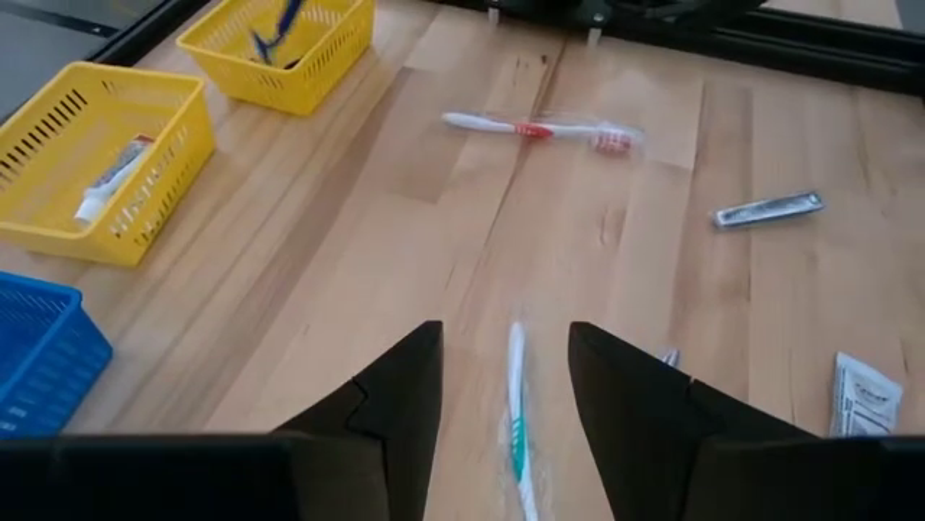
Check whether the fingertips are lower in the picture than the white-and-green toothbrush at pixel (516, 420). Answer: no
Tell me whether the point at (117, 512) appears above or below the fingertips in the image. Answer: below
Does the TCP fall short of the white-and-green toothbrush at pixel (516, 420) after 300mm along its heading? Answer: no
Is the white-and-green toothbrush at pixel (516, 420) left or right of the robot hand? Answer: right
